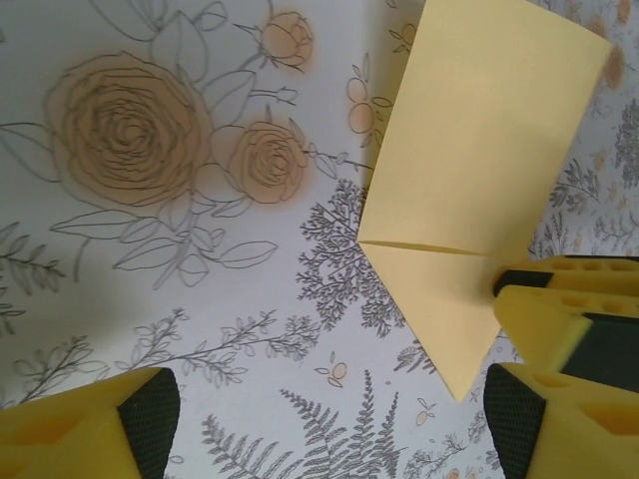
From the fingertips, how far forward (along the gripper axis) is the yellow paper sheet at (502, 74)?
approximately 10.1 centimeters
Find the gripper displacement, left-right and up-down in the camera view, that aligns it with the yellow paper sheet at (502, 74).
right by 7.1 centimeters, up by 6.4 centimeters
